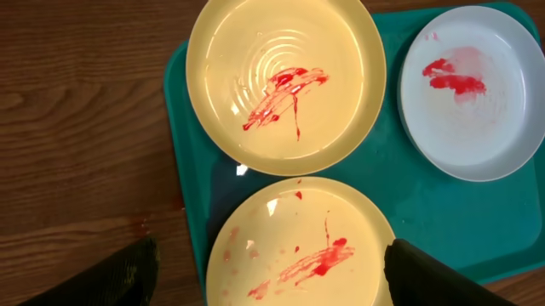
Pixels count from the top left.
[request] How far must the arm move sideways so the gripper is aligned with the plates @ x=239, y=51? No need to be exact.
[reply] Around 0.03 m left.
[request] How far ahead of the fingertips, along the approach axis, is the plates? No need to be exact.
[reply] About 0.20 m along the axis.
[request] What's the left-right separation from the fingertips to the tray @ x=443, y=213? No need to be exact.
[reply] Maybe 0.19 m right.
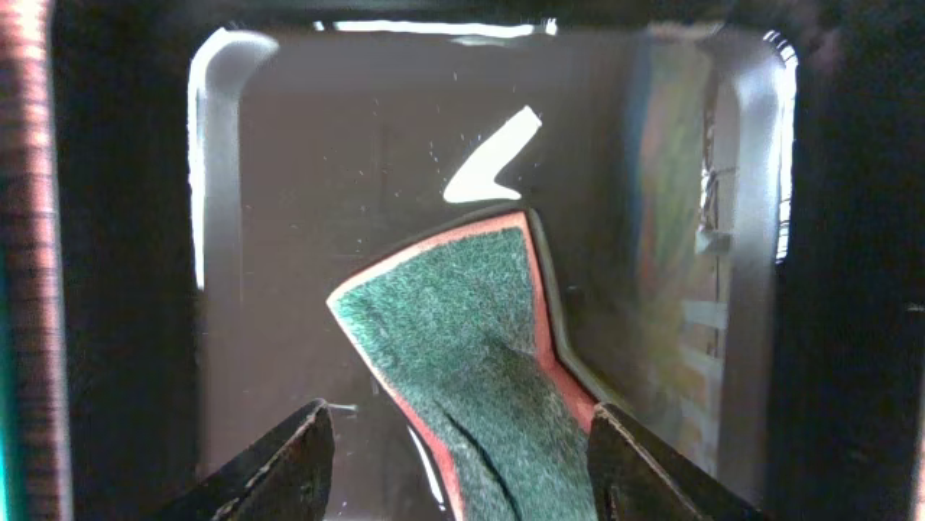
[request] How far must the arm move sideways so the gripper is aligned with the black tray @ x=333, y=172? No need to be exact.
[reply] Around 0.04 m left.
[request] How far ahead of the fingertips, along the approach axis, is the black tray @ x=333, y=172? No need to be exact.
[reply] About 0.06 m along the axis.
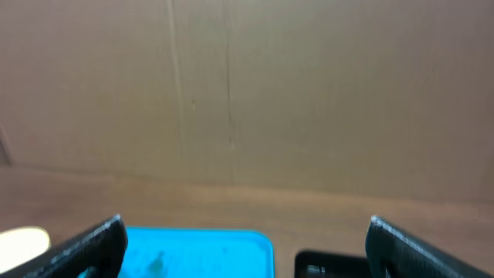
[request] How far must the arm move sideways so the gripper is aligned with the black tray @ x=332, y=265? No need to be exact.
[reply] Around 0.15 m right.
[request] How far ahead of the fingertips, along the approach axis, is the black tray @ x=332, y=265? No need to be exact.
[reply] About 0.23 m along the axis.
